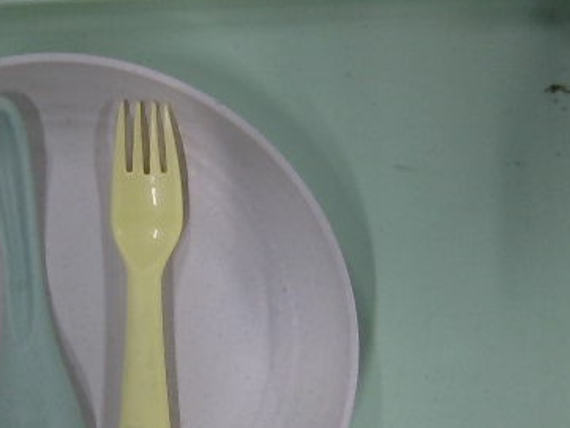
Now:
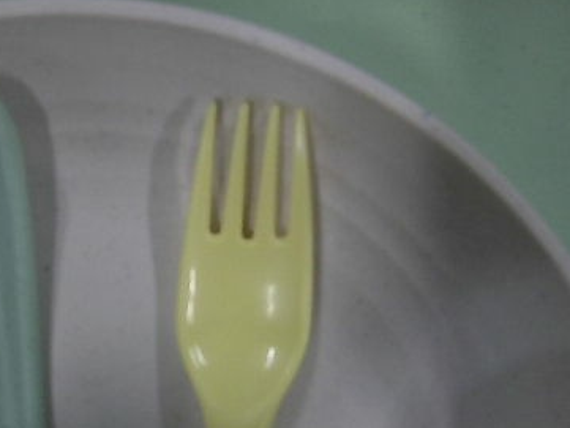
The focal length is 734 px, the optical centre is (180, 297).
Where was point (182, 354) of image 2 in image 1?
[114, 237]
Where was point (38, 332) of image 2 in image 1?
[38, 228]
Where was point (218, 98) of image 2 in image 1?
[125, 99]
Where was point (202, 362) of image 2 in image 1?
[124, 238]
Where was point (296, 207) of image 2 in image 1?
[170, 156]
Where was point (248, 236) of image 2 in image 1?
[147, 172]
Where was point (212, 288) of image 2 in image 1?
[128, 200]
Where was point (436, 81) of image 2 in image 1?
[247, 87]
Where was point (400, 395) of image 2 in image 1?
[236, 259]
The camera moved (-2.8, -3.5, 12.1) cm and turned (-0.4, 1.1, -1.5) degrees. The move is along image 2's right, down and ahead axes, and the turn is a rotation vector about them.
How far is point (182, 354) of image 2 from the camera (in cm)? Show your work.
Match in image 1: (114, 237)
Lens distortion: small
Corrected for the turn = (114, 237) rotated by (0.4, -1.1, 1.5) degrees = (101, 230)
Parallax in y = 230 - 354 = -124 px
Pixels from centre = 230 - 297 = -67 px
Depth = (focal length * move down - pixels from centre * move ahead) / parallax = (734 * (-3.5) - (-67) * 12.1) / (-124) = (-2569 - (-810.7)) / (-124) = -1758.3 / (-124) = 14.2 cm
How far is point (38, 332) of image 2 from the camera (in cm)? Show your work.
Match in image 1: (38, 228)
Lens distortion: small
Corrected for the turn = (38, 228) rotated by (0.4, -1.1, 1.5) degrees = (25, 219)
Parallax in y = 219 - 332 = -113 px
Pixels from centre = 219 - 297 = -78 px
Depth = (focal length * move down - pixels from centre * move ahead) / parallax = (734 * (-3.5) - (-78) * 12.1) / (-113) = (-2569 - (-943.8)) / (-113) = -1625.2 / (-113) = 14.4 cm
